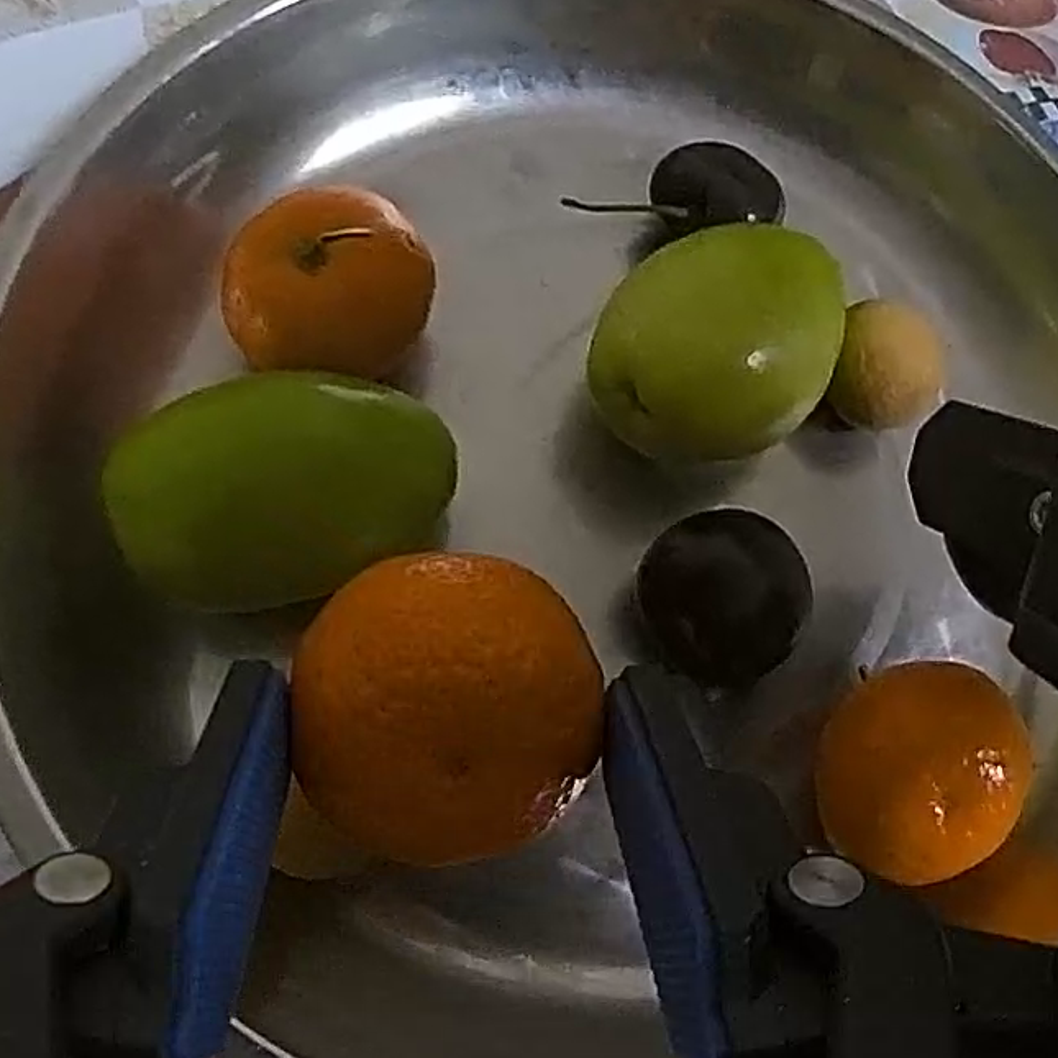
1. To bring the orange seen at column 443, row 706 horizontally closer to the small tan fruit seen at column 889, row 361, is moving it leftward in the image the wrong way?
a. no
b. yes
b
2. In normalised coordinates running from -1 at the right edge to +1 at the left edge, is the small tan fruit seen at column 889, row 361's horizontal coordinate positive or negative?
a. positive
b. negative
b
3. If a point cloud filter discards everything beyond a cutoff distance, which of the small tan fruit seen at column 889, row 361 or the orange seen at column 443, row 706 could survive while the other is cut?
a. the orange
b. the small tan fruit
a
